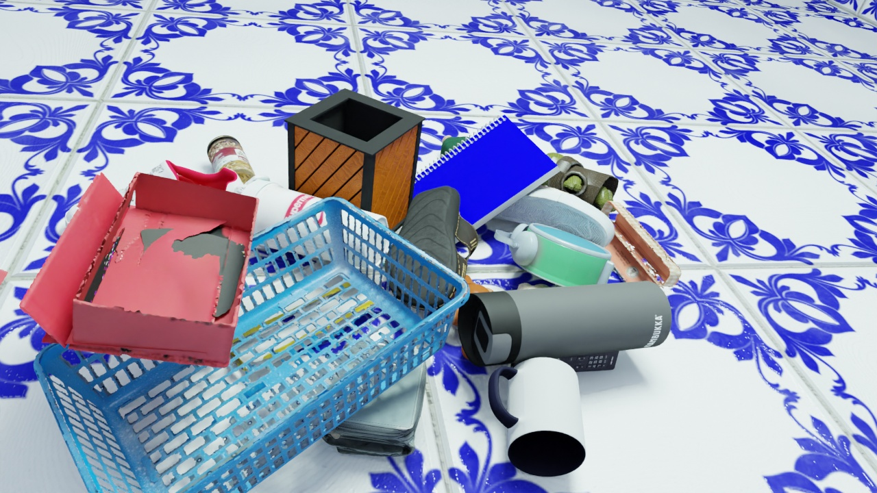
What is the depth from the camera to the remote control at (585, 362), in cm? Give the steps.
Edges: (558, 358), (618, 351)
Physical size across the view: about 7.5 cm
Apparent size = sqrt((618 - 558)^2 + (358 - 351)^2) = 60 px
Focal length: about 630 px
Distance from the camera = focal length * physical size / apparent size = 630 * 7.5 / 60 = 78.8 cm
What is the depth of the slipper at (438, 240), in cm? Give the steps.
Edges: (455, 189), (405, 302)
Physical size across the view: about 17.2 cm
Apparent size = sqrt((455 - 405)^2 + (302 - 189)^2) = 124 px
Distance from the camera = focal length * physical size / apparent size = 630 * 17.2 / 124 = 87.4 cm
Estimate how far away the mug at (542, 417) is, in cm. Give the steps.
Edges: (537, 357), (537, 476)
Physical size across the view: about 12.6 cm
Apparent size = 476 - 357 = 119 px
Distance from the camera = focal length * physical size / apparent size = 630 * 12.6 / 119 = 66.7 cm
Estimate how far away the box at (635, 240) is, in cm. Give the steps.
Edges: (601, 209), (673, 286)
Physical size across the view: about 15.8 cm
Apparent size = sqrt((673 - 601)^2 + (286 - 209)^2) = 105 px
Distance from the camera = focal length * physical size / apparent size = 630 * 15.8 / 105 = 94.8 cm
